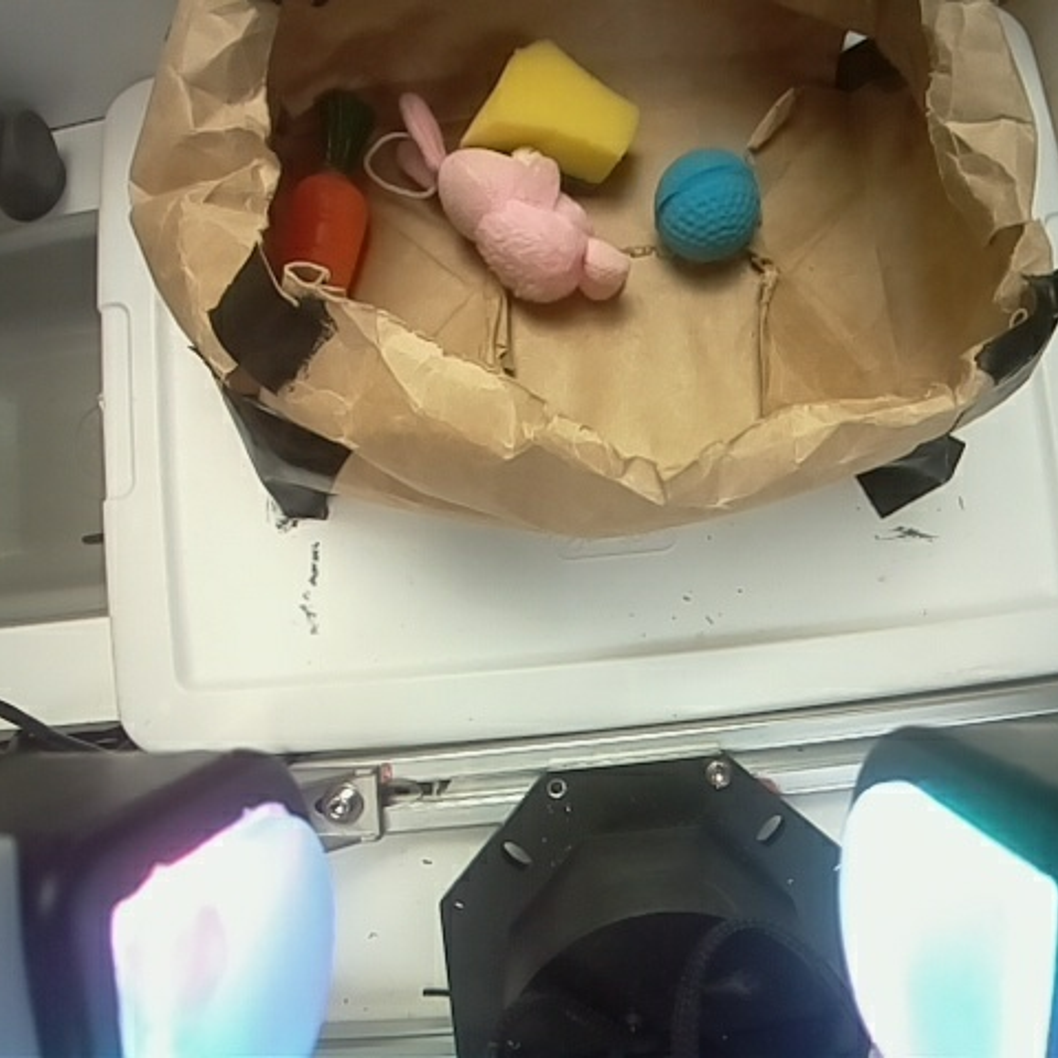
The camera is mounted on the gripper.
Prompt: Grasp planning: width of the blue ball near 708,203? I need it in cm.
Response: 3.8cm

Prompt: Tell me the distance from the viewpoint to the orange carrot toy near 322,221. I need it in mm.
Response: 273mm

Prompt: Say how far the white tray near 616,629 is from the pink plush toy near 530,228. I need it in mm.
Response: 151mm

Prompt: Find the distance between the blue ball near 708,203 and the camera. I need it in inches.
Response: 10.2in

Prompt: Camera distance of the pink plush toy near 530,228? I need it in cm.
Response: 25.4cm

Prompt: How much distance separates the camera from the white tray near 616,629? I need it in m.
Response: 0.282m

